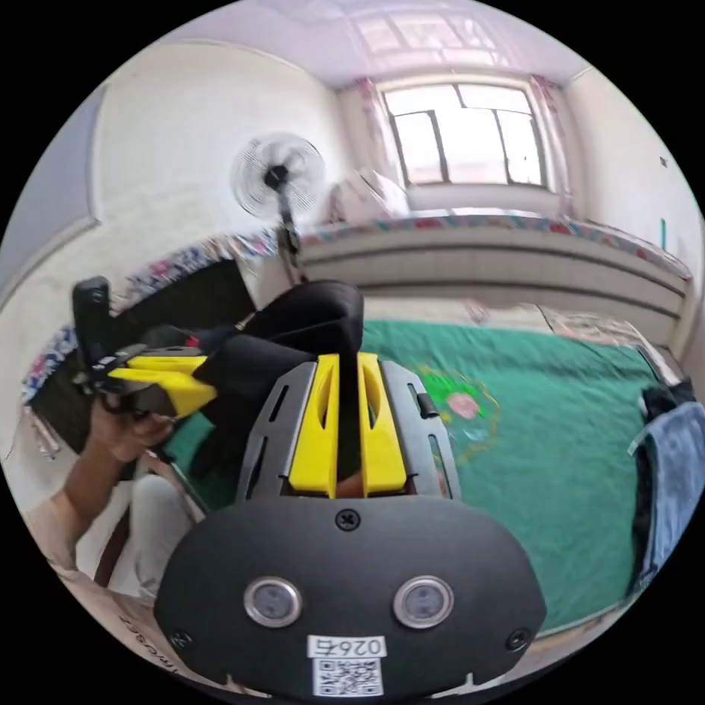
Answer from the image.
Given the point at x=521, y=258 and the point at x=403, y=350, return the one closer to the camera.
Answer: point at x=403, y=350
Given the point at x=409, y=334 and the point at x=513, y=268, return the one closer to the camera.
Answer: point at x=409, y=334
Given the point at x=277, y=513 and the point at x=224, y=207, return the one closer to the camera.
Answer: point at x=277, y=513
